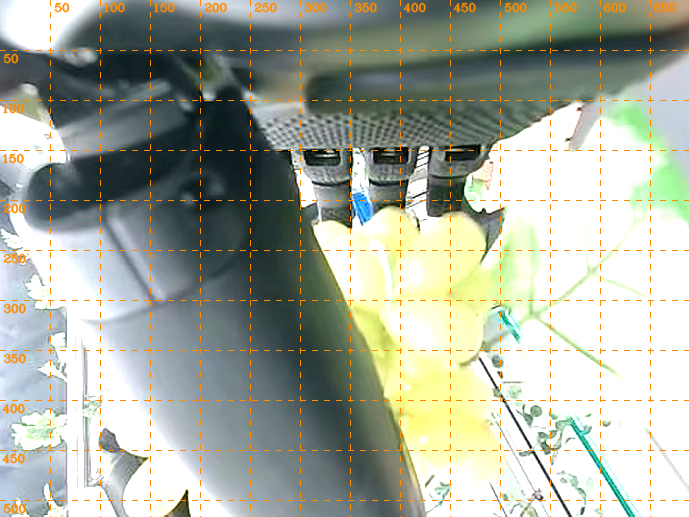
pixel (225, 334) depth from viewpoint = 6.1 centimeters
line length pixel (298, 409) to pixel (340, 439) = 1.1 centimeters
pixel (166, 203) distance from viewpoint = 5.2 centimeters
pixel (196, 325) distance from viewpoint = 5.9 centimeters
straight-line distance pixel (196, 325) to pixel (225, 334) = 0.4 centimeters
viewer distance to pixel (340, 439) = 7.5 centimeters
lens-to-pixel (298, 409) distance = 7.0 centimeters
